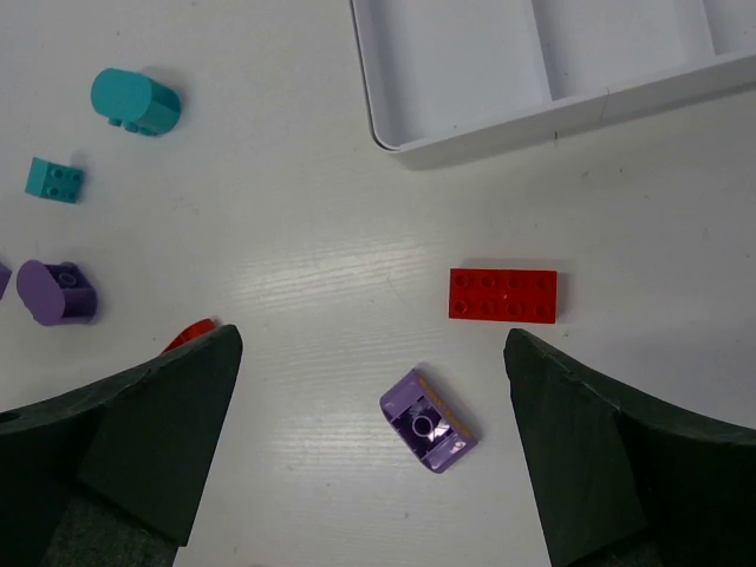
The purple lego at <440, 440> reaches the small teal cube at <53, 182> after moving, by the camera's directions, 12 inches left, 7 inches up and 4 inches forward.
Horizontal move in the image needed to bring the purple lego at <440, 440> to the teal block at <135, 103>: left.
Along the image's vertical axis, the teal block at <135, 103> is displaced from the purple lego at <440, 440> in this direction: up.
